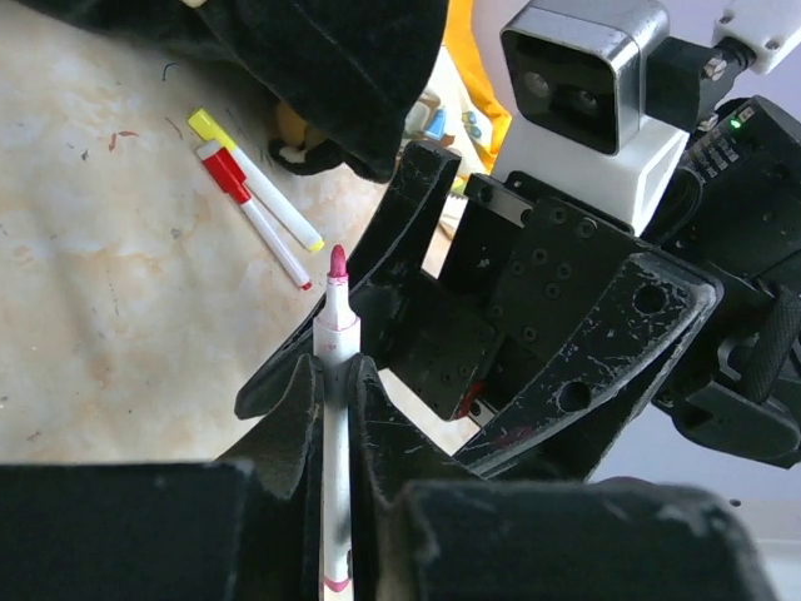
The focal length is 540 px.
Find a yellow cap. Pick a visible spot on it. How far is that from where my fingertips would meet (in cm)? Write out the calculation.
Where the fingertips would meet: at (338, 371), depth ≈ 14.9 cm
Yellow cap: at (202, 124), depth ≈ 31.2 cm
Forward = object depth − fingertip depth = 31.2 − 14.9 = 16.3 cm
Right of the fingertips ≈ -7.9 cm
Down from the fingertips ≈ -12.1 cm
Total distance = √(forward² + right² + down²) = √(16.3² + (-7.9)² + (-12.1)²) = 21.8 cm
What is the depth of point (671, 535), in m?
0.031
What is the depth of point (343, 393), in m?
0.113
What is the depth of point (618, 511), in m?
0.032
